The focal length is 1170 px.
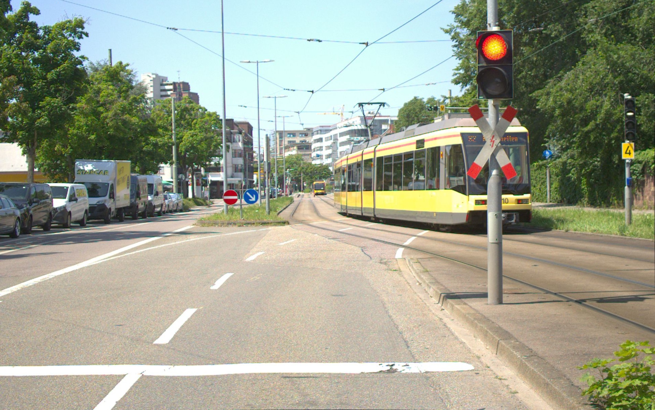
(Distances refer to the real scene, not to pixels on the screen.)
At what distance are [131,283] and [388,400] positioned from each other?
10371mm

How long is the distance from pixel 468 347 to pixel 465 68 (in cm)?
5016

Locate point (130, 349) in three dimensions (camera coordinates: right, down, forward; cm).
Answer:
(-179, 136, 1077)

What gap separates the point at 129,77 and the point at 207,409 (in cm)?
6634

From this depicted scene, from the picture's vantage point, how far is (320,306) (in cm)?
1423

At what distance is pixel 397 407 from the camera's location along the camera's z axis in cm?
798

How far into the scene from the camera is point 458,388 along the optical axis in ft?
28.7

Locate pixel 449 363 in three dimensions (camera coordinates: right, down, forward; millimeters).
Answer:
(1046, 1361, 9870)

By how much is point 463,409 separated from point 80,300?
8733 mm

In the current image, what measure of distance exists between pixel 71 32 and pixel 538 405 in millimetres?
49484

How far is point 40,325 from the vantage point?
42.1 feet

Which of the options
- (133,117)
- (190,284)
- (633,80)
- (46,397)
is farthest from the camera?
(133,117)

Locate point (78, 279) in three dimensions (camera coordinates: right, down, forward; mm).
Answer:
(-4014, 1278, 19002)

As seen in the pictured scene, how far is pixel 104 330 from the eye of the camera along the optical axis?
12.2m

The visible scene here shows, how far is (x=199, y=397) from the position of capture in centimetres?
842

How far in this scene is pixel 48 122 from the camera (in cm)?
5249

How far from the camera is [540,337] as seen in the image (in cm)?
1035

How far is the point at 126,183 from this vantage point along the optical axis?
58803 mm

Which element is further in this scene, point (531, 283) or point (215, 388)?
point (531, 283)

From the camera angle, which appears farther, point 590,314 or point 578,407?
point 590,314

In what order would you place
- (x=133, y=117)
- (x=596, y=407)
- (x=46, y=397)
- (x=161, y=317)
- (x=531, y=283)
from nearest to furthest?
(x=596, y=407) → (x=46, y=397) → (x=161, y=317) → (x=531, y=283) → (x=133, y=117)

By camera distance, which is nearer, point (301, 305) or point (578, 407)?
point (578, 407)

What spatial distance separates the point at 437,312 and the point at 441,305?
764 mm
